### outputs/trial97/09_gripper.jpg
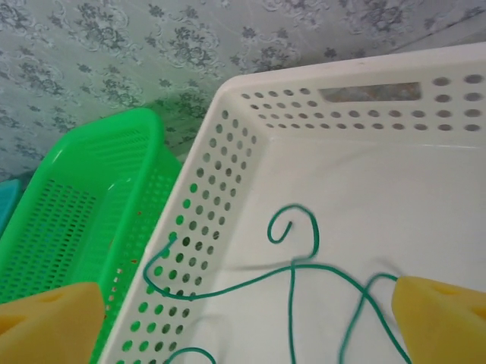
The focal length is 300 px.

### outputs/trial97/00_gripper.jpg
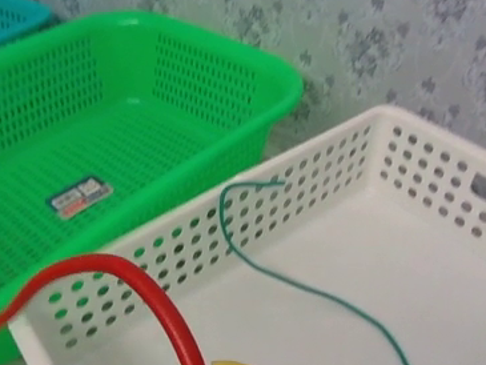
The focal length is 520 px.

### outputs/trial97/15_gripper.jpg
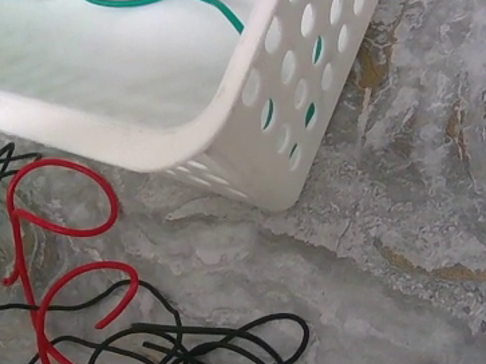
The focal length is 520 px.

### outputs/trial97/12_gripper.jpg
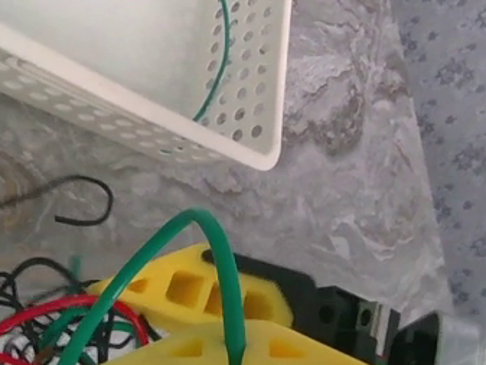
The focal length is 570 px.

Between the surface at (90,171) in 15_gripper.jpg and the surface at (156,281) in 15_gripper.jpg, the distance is 2.4 in.
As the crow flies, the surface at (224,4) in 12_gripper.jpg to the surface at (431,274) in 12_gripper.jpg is 17.3 in.
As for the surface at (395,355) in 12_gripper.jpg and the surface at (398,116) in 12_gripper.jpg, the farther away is the surface at (398,116) in 12_gripper.jpg.
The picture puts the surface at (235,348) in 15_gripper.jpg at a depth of 6.9 in.
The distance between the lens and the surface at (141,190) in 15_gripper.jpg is 8.4 in.
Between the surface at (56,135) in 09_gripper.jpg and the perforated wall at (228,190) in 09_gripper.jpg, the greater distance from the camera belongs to the surface at (56,135) in 09_gripper.jpg.
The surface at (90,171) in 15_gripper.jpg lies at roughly 8.9 in from the camera.
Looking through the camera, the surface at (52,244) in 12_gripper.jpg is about 12.2 in away.
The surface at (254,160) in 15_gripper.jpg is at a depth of 5.5 in.
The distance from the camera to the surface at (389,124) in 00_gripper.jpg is 17.4 in.
